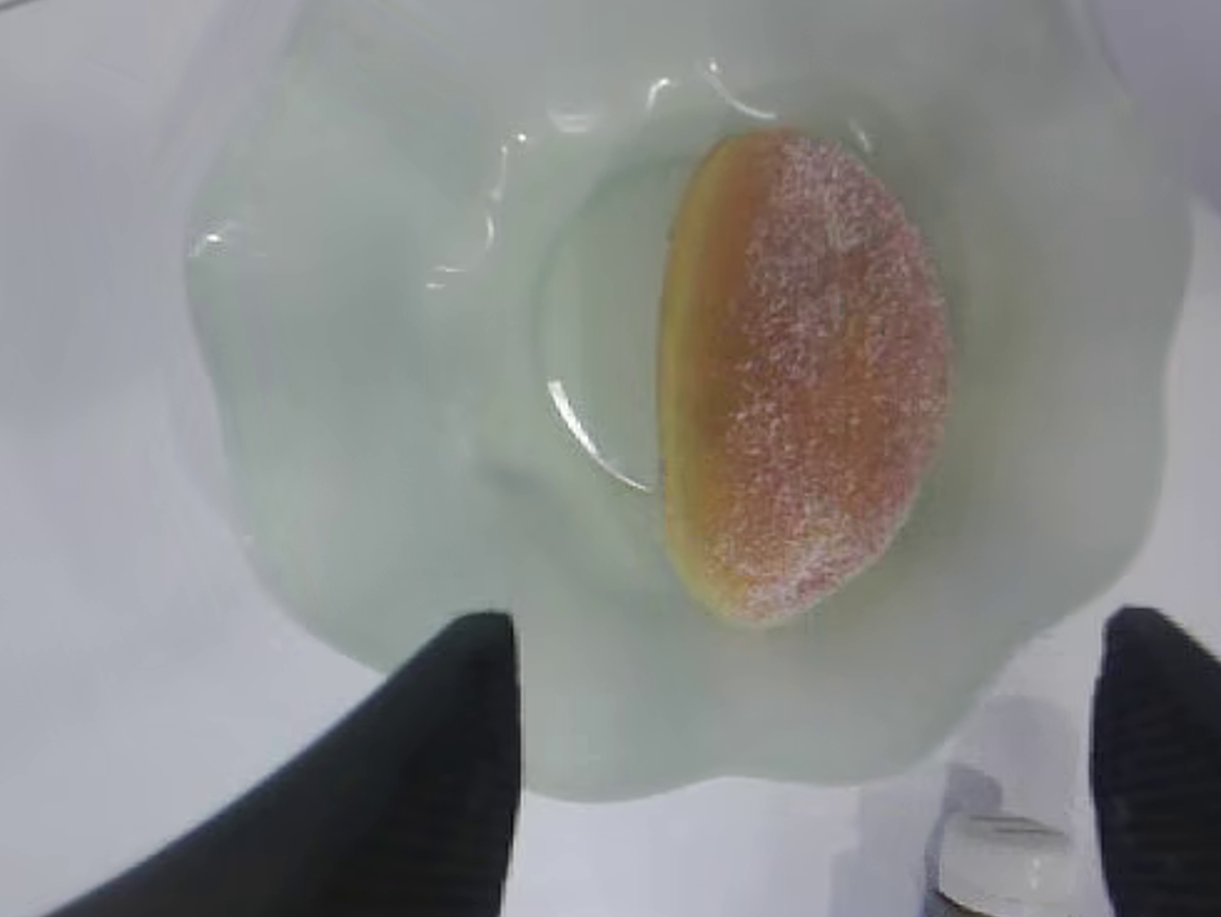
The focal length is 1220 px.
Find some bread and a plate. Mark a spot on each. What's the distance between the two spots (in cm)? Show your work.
Bread: at (806, 370), depth ≈ 25.8 cm
Plate: at (312, 265), depth ≈ 28.2 cm
Difference across the image ≈ 11.5 cm
Depth difference = 28.2 - 25.8 = 2.4 cm
Total distance = sqrt(difference across the image^2 + depth difference^2) = sqrt(11.5^2 + 2.4^2) = 11.7 cm
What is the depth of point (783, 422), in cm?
25.8
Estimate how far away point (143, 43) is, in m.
0.31
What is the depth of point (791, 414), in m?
0.26
